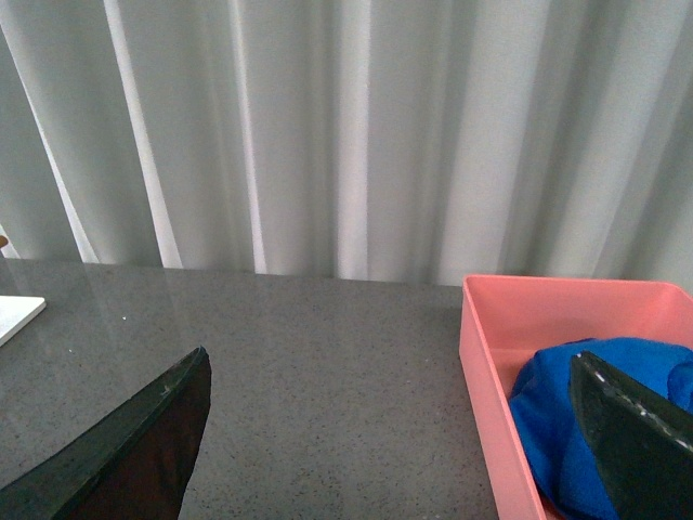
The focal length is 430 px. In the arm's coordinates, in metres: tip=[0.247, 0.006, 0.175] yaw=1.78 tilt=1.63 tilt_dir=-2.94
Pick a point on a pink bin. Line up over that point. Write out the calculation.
Pink bin: pixel (484, 358)
Going straight down, the gripper lands: below the picture
Error right in the picture ≈ 0.108 m
Error up in the picture ≈ 0.219 m
Picture right, in the arm's axes = (cos(yaw), sin(yaw)) = (cos(1.78), sin(1.78)) = (-0.208, 0.978)
Picture up, in the arm's axes = (-sin(yaw), cos(yaw)) = (-0.978, -0.208)
Move = error right · picture right + error up · picture up = 0.108 · (-0.208, 0.978) + 0.219 · (-0.978, -0.208) = (-0.237, 0.060) m
Target = tip + move = (0.247, 0.006) + (-0.237, 0.060) = (0.010, 0.066) m
Distance to move = √((-0.237)² + 0.060²) = 0.244 m
Lined up already (within 0.02 m)? 0.244 ≥ 0.02, so no
